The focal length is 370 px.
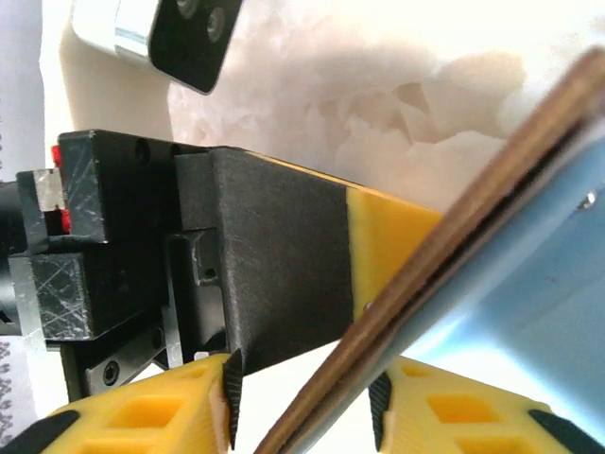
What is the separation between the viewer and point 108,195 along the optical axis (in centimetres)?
7.9

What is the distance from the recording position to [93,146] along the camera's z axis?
0.08 m

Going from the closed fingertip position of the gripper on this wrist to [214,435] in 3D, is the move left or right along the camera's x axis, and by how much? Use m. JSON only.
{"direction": "left", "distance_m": 0.018}

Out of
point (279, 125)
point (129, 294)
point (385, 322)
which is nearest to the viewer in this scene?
point (385, 322)

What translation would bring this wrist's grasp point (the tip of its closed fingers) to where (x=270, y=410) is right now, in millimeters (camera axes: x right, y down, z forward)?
(-17, 57, 96)

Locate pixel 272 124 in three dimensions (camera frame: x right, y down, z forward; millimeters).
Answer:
(-14, -50, 175)

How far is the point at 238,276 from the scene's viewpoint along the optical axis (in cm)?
9.5

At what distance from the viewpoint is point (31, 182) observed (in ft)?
0.27

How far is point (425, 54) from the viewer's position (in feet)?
0.40

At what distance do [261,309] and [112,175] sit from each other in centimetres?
4.7

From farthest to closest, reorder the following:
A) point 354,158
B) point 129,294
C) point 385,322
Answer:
point 354,158
point 129,294
point 385,322

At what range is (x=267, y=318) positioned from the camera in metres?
0.10

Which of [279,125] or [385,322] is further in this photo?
[279,125]

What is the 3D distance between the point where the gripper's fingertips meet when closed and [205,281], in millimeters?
37

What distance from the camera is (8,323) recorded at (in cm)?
11.6

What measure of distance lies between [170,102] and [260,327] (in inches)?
7.60

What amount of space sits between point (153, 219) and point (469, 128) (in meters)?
0.10

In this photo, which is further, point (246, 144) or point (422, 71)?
point (246, 144)

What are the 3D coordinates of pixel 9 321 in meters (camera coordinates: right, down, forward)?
(-0.092, 0.028, 0.115)

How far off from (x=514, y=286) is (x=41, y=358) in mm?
123

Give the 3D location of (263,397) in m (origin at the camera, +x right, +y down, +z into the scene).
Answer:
(-0.021, 0.087, 0.193)

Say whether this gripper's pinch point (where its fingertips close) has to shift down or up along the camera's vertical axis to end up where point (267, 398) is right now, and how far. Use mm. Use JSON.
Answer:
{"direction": "down", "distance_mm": 51}

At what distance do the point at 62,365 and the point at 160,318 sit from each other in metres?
0.03

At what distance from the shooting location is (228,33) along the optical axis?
12.4cm

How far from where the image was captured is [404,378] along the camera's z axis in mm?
75

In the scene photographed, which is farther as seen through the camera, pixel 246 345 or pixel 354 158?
pixel 354 158

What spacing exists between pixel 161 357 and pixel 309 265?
0.197 feet
